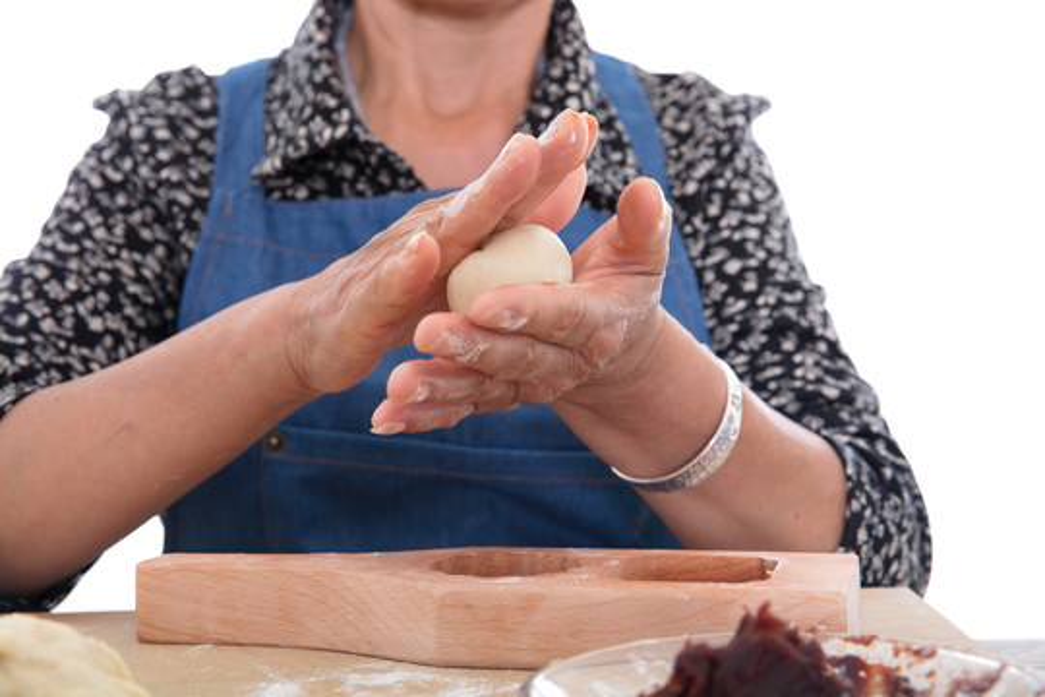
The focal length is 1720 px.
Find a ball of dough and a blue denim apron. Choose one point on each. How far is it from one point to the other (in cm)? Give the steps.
Ball of dough: at (509, 264), depth ≈ 72.4 cm
Blue denim apron: at (335, 436), depth ≈ 94.9 cm
Difference across the image ≈ 12.9 cm
Depth difference = 94.9 - 72.4 = 22.5 cm
Total distance = √(difference across the image² + depth difference²) = √(12.9² + 22.5²) = 25.9 cm
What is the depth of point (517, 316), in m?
0.678
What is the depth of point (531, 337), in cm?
70.6
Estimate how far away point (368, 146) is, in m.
1.002
